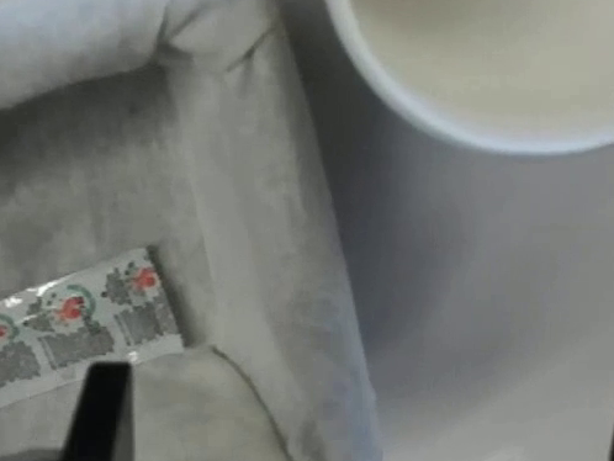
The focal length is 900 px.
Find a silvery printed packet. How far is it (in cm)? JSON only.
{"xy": [93, 316], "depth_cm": 27.7}
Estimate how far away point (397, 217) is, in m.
0.291
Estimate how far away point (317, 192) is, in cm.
19.5
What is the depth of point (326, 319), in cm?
20.8
